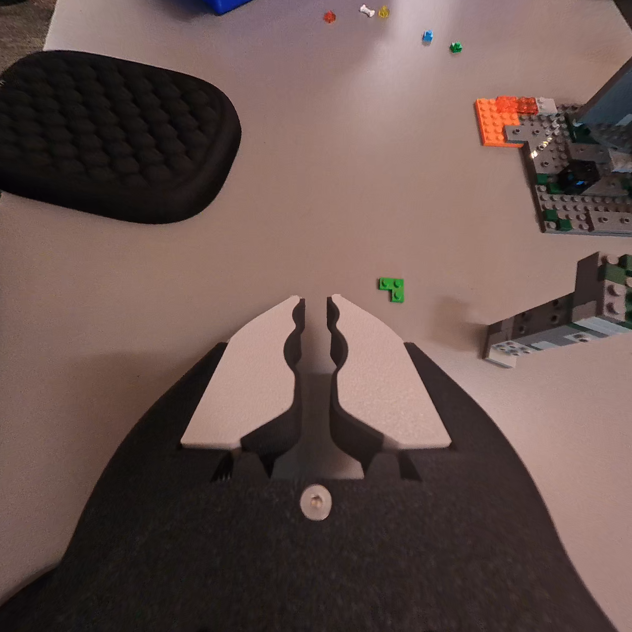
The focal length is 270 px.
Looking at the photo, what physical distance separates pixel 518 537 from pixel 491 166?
251 millimetres

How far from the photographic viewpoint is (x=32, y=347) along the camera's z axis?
159mm

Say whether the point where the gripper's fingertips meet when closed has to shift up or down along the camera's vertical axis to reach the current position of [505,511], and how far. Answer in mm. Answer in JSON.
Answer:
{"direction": "down", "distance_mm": 47}

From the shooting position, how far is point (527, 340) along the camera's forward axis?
141 mm

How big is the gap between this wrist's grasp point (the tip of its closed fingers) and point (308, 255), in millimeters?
52

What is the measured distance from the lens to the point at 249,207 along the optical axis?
0.192 m

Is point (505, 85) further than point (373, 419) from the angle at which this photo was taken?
Yes

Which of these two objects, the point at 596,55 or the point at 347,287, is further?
the point at 596,55

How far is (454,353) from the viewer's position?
0.167 m

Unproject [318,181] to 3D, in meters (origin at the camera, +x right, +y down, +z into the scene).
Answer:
(0.002, -0.102, 0.201)

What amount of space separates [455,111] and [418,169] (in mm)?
75

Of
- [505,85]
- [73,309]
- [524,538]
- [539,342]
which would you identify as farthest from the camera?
[505,85]

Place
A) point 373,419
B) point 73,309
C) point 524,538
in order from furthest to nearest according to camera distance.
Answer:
1. point 73,309
2. point 373,419
3. point 524,538

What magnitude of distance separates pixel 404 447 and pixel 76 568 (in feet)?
0.213

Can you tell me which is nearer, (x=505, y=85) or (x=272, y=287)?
(x=272, y=287)

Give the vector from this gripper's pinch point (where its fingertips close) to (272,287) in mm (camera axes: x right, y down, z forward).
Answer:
(-29, -10, 32)

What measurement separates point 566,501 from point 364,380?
162 millimetres

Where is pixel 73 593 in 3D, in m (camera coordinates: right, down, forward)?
(-0.038, 0.044, 0.042)

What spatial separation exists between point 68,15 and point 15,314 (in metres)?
0.288

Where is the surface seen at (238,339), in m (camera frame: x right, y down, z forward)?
(-0.028, 0.008, 0.097)

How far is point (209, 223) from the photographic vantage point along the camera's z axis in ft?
0.616

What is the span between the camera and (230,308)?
0.170 metres

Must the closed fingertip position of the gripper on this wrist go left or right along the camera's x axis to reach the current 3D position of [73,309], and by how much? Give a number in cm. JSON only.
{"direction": "left", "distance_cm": 15.2}

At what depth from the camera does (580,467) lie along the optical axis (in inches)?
5.93

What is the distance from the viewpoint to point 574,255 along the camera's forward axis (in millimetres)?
191

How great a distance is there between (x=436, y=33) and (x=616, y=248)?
25.4cm

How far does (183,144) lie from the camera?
7.19 inches
